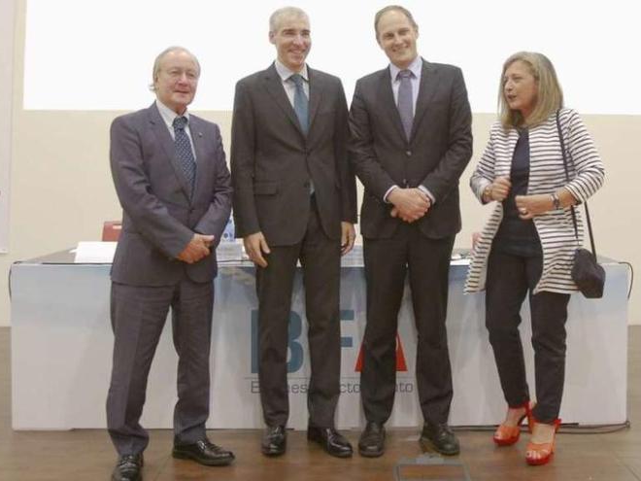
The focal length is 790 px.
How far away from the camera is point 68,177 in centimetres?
524

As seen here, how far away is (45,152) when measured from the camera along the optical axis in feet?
17.1

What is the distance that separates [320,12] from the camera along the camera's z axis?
4.94 meters

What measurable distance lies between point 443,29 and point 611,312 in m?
2.56

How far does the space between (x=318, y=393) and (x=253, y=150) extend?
877 millimetres

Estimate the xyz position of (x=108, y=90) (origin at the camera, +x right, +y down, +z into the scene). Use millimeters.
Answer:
(-1355, -956, 5089)

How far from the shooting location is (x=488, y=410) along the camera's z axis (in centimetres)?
306

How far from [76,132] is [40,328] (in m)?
2.44

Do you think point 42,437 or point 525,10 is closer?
point 42,437

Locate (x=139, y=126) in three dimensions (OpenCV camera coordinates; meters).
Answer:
(-0.57, -0.36, 2.50)

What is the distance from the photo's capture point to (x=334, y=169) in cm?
273

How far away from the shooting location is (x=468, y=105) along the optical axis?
270cm

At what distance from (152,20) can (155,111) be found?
2680 millimetres

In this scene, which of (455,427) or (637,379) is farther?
(637,379)

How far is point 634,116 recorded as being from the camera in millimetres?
5093

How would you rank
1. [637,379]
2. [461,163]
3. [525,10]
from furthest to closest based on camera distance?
[525,10] > [637,379] > [461,163]

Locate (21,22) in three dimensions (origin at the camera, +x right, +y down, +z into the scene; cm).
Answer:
(-192, -140, 515)

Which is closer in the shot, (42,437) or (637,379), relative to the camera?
(42,437)

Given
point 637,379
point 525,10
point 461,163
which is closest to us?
point 461,163

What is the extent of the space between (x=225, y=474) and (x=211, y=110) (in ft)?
9.86

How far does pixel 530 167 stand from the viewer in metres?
2.59

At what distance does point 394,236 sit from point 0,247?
11.5 feet

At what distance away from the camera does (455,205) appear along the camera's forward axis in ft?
8.78
